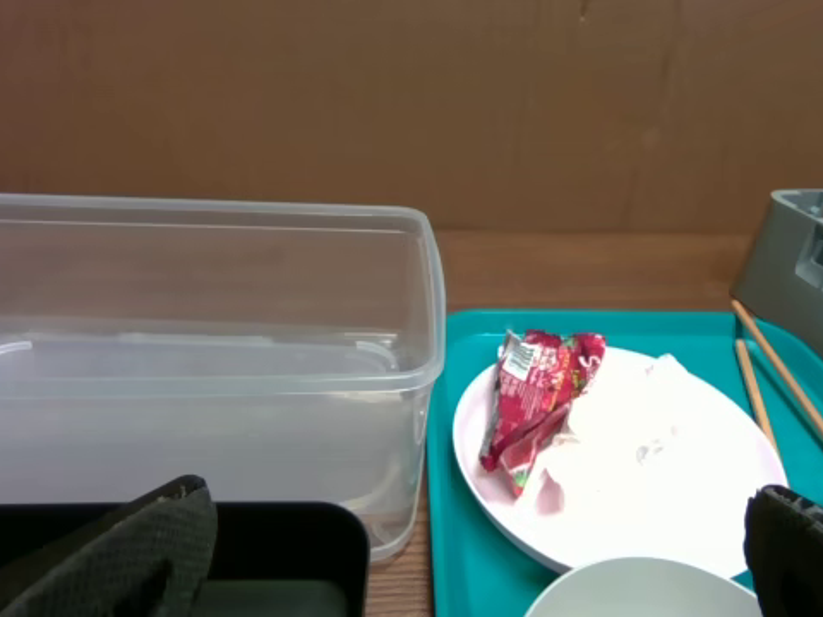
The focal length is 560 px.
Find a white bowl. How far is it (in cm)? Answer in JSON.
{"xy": [631, 585], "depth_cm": 21.7}
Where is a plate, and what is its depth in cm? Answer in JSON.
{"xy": [719, 463], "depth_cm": 32.9}
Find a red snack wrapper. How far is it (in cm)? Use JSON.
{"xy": [547, 365], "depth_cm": 35.5}
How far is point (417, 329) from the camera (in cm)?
32.8
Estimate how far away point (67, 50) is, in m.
0.475
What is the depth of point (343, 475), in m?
0.237
